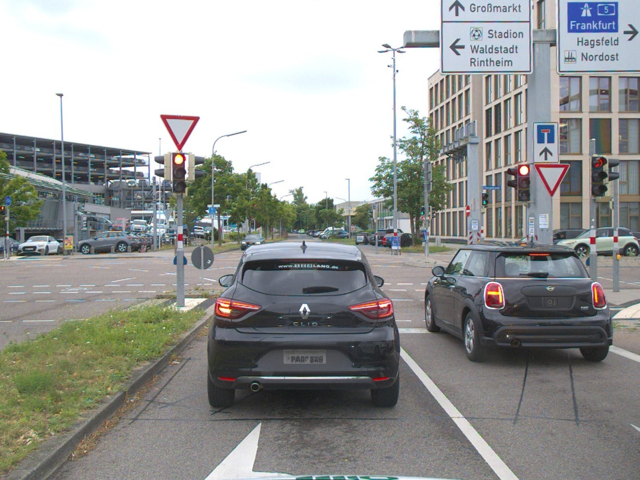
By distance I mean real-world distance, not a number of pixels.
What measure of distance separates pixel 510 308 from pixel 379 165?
50.3m

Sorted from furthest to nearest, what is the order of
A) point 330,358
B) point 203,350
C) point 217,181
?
point 217,181 > point 203,350 > point 330,358

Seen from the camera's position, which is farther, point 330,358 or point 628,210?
point 628,210

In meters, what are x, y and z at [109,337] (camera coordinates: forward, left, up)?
(8.25, 2.70, -1.19)

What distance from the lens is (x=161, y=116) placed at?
44.2 feet

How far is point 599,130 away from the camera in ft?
188

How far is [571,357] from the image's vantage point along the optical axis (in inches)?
326

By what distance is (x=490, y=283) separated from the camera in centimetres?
789

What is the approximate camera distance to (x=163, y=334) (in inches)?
349

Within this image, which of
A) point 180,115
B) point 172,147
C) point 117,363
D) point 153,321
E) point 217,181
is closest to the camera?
point 117,363

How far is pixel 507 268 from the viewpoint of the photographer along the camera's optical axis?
311 inches

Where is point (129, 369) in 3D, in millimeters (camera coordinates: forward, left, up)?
(6634, 1965, -1269)

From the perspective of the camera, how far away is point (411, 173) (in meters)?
57.7

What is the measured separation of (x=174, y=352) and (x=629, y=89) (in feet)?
194

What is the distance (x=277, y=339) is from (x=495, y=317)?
3.52 m

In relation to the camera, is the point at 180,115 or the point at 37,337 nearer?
the point at 37,337

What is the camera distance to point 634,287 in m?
19.2

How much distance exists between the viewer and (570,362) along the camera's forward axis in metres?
7.90

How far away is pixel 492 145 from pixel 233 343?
227 ft

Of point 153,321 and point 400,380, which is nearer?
point 400,380

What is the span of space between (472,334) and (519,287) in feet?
3.11

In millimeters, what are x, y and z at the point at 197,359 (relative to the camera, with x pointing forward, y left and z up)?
(7980, 1517, -1407)

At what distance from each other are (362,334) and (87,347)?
4.02 meters
